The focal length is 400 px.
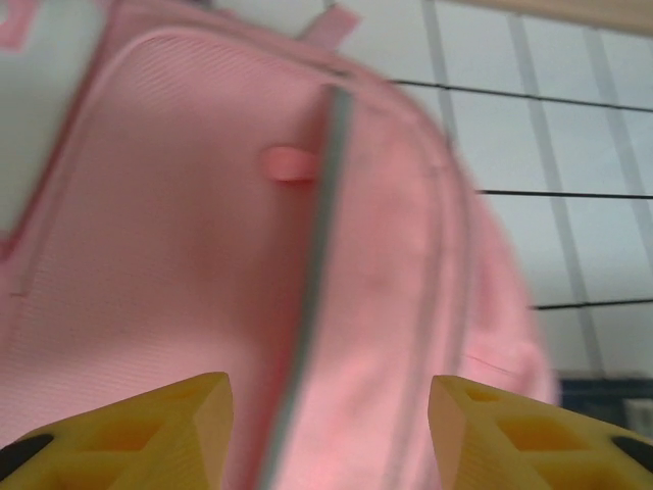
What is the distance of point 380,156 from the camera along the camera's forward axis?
16.8 centimetres

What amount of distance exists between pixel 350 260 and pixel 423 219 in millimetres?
40

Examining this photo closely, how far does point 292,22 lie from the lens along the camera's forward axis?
33.6cm

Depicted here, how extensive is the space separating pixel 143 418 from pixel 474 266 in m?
0.16

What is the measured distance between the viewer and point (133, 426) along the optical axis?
0.236ft

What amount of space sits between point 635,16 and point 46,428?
0.63 meters

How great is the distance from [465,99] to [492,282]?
0.23 m

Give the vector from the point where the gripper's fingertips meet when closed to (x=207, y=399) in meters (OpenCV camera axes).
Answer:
(-0.024, -0.005, -0.017)

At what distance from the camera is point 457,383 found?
0.08m

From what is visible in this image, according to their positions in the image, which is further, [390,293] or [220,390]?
[390,293]

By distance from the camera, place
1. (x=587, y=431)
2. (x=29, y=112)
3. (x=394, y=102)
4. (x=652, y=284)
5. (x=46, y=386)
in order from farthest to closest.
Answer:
(x=652, y=284) → (x=29, y=112) → (x=394, y=102) → (x=46, y=386) → (x=587, y=431)

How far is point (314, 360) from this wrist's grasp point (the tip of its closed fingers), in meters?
0.05

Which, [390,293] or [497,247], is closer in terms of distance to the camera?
[390,293]

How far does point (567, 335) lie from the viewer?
0.33 metres

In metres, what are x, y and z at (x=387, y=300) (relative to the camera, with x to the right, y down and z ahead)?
(0.025, 0.021, 0.159)

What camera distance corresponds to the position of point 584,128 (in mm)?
398

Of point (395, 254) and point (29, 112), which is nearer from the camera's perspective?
point (395, 254)

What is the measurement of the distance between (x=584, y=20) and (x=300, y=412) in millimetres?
524

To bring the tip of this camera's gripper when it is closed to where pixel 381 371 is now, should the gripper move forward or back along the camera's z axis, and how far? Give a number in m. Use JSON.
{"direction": "forward", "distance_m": 0.062}

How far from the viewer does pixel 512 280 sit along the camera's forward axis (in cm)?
20.2

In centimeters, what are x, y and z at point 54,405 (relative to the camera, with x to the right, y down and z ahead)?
(-9.0, 5.3, 13.4)

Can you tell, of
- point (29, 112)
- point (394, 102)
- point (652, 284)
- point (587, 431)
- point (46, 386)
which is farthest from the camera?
point (652, 284)

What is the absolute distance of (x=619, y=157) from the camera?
0.40 m

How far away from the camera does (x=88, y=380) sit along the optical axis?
0.452 feet

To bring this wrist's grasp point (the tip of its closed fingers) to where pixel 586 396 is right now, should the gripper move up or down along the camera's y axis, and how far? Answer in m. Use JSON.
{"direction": "down", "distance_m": 0.081}

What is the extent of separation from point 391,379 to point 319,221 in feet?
0.22

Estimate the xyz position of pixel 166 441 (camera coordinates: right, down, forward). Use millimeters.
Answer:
(-25, 31, 63)
